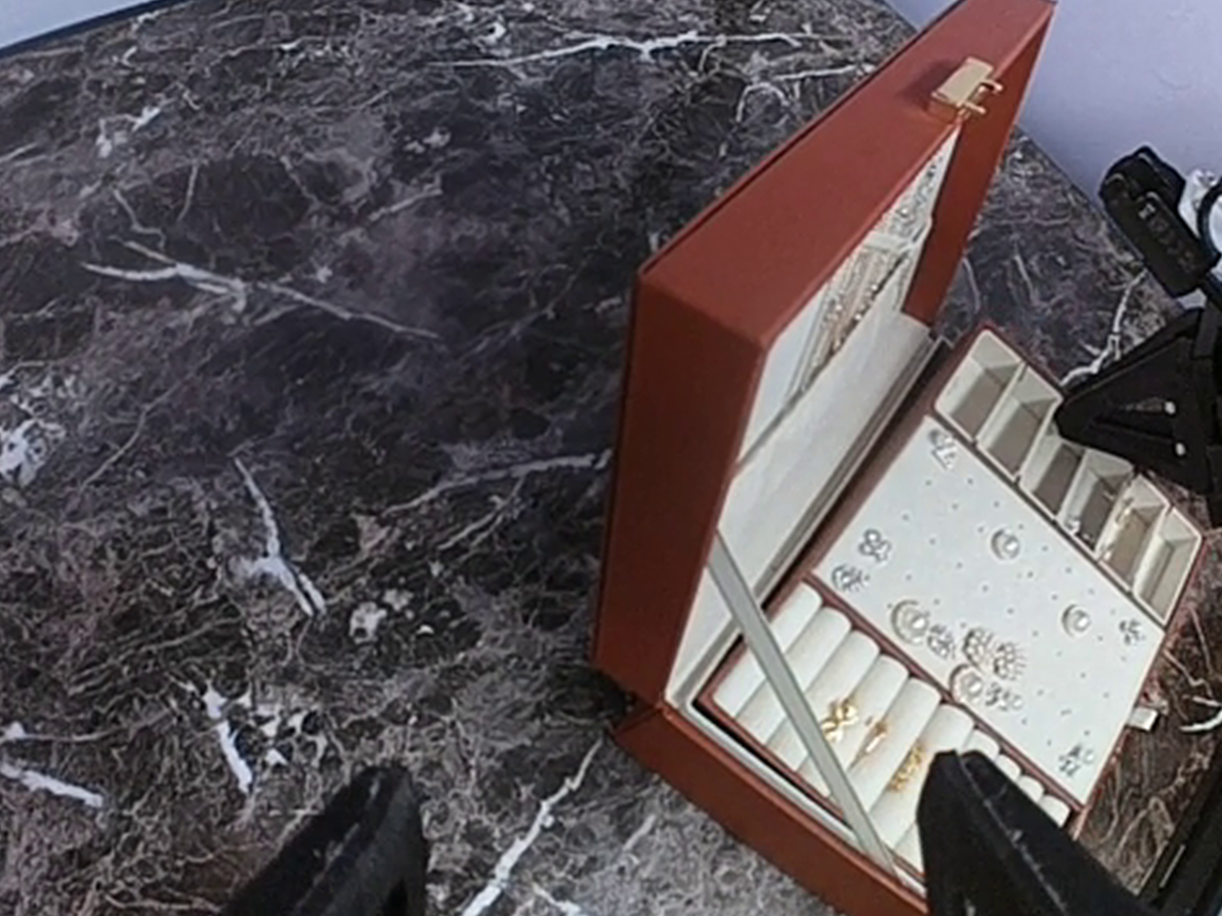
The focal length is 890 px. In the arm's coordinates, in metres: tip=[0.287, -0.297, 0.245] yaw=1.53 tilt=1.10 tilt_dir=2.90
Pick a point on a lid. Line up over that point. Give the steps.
Lid: at (784, 312)
Spot straight below the gripper: (444, 869)
Gap right in the picture ≈ 0.028 m
Gap up in the picture ≈ 0.089 m
Picture right, in the arm's axes = (cos(yaw), sin(yaw)) = (cos(1.53), sin(1.53)) = (0.041, 0.999)
Picture up, in the arm's axes = (-sin(yaw), cos(yaw)) = (-0.999, 0.041)
Move = gap right · picture right + gap up · picture up = 0.028 · (0.041, 0.999) + 0.089 · (-0.999, 0.041) = (-0.088, 0.032) m
New position = tip + move = (0.287, -0.297) + (-0.088, 0.032) = (0.199, -0.265) m
Distance to move = √((-0.088)² + 0.032²) = 0.094 m
Lined up before moving (within 0.02 m)? 0.094 ≥ 0.02, so no
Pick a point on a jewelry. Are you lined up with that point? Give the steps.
Jewelry: at (841, 714)
Spot straight below the gripper: (444, 869)
Gap right in the picture ≈ 0.123 m
Gap up in the picture ≈ 0.053 m
Picture right, in the arm's axes = (cos(yaw), sin(yaw)) = (cos(1.53), sin(1.53)) = (0.041, 0.999)
Picture up, in the arm's axes = (-sin(yaw), cos(yaw)) = (-0.999, 0.041)
Move = gap right · picture right + gap up · picture up = 0.123 · (0.041, 0.999) + 0.053 · (-0.999, 0.041) = (-0.048, 0.125) m
New position = tip + move = (0.287, -0.297) + (-0.048, 0.125) = (0.239, -0.172) m
Distance to move = √((-0.048)² + 0.125²) = 0.134 m
Lined up (within 0.02 m)? 0.134 ≥ 0.02, so no
